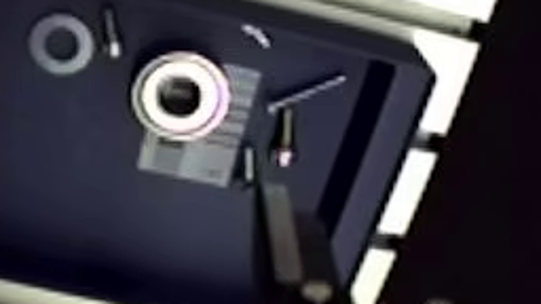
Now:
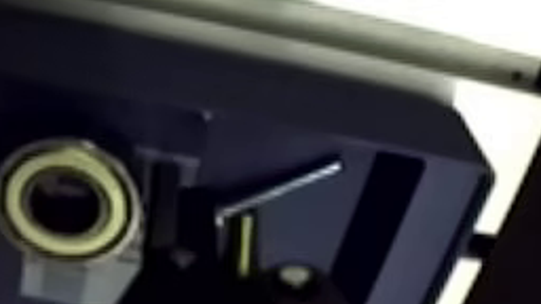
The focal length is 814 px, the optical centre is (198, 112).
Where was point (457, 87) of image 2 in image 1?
[416, 34]
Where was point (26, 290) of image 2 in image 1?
[141, 165]
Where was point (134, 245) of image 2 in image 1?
[218, 127]
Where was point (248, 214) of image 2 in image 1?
[289, 107]
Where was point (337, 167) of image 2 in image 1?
[343, 79]
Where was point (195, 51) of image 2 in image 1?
[261, 5]
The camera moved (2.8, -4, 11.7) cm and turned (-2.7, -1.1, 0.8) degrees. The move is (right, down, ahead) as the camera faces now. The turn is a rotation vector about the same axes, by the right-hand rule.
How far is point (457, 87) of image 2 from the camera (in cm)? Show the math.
Match in image 1: (416, 34)
Lens distortion: too large to triangulate
Depth by eye: about 18.2 cm
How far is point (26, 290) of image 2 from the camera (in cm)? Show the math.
Match in image 1: (141, 165)
Lens distortion: too large to triangulate
Depth by eye: about 20.0 cm
